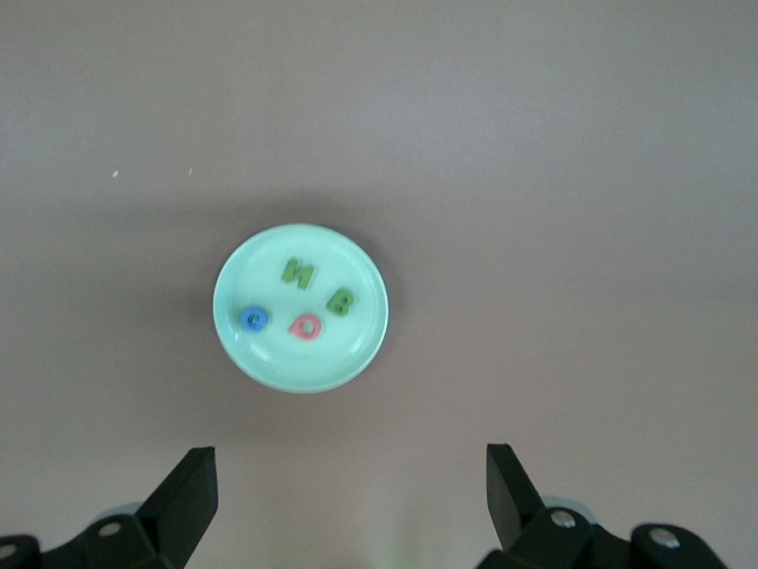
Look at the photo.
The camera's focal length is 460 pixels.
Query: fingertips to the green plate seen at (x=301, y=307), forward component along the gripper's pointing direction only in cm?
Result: 38.3 cm.
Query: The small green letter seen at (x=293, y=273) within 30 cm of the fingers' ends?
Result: Nope.
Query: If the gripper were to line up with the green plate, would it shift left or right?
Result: Left.
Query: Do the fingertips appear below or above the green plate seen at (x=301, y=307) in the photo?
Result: Below.
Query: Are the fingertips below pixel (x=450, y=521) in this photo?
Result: Nope.
